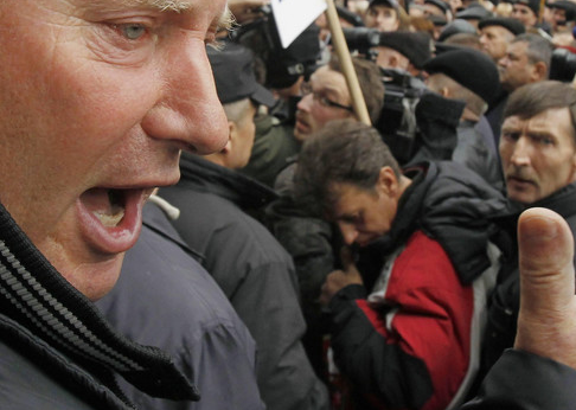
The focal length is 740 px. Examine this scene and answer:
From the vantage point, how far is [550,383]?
0.89 metres

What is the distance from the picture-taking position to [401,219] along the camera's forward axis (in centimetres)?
281

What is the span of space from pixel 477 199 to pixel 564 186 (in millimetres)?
401

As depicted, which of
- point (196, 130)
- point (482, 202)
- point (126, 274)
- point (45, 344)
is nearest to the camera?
point (45, 344)

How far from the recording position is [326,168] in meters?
3.00

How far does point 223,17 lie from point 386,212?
1.92 meters

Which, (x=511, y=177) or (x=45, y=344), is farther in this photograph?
(x=511, y=177)

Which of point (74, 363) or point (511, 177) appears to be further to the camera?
point (511, 177)

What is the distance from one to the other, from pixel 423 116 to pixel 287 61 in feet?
3.79

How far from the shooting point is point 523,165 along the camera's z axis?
2.96 m

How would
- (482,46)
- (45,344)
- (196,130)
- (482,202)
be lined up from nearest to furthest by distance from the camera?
(45,344) < (196,130) < (482,202) < (482,46)

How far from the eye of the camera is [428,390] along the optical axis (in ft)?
8.29

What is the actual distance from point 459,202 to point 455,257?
222 millimetres

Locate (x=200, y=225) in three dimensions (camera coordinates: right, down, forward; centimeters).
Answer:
(-29, 7, 255)

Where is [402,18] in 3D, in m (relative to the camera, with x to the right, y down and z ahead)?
(1.25, -2.04, 7.90)

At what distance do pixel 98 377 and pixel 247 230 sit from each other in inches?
59.1

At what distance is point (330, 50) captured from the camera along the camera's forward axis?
21.8 feet

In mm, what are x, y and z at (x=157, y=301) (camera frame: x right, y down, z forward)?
(-285, 210, 1719)

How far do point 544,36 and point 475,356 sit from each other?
5.33 m

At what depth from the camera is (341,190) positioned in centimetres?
298

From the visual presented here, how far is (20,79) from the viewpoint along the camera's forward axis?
3.12 ft

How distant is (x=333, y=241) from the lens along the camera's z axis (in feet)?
11.3

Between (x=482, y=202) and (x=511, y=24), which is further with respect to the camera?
(x=511, y=24)
